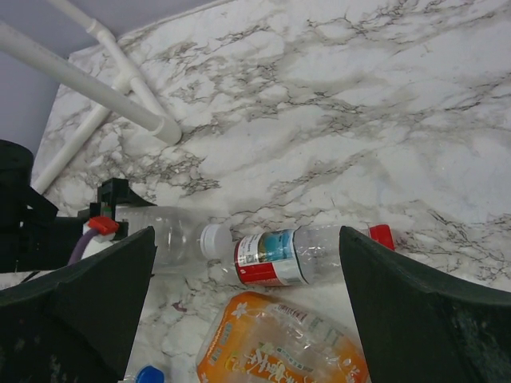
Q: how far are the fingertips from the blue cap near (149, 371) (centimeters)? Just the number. 31.5
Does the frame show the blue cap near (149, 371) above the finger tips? no
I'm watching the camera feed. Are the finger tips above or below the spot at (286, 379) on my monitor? above
